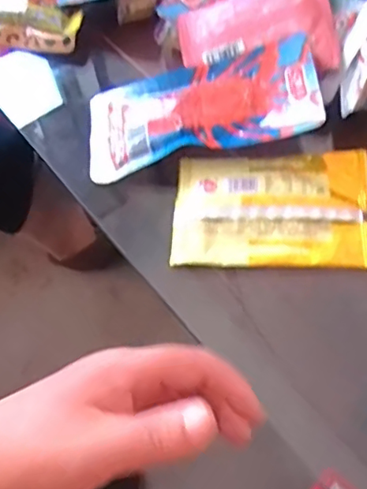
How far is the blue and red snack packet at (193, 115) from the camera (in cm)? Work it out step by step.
Edge pixels: (90, 143), (318, 78)
Physical size ≈ 20.2 cm
Size in pixels = √((318 - 90)² + (143 - 78)²) = 237 px
Focal length ≈ 580 px
Distance from the camera = focal length × physical size / size in pixels = 580 × 20.2 / 237 = 49.4 cm
